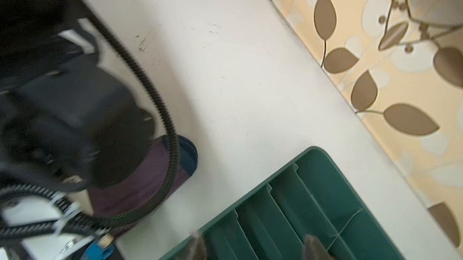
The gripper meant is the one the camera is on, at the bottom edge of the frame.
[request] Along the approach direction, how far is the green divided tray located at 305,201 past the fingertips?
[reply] 20.3cm
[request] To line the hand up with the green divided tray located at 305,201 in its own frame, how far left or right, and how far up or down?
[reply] 8.4cm to the right and 18.0cm down
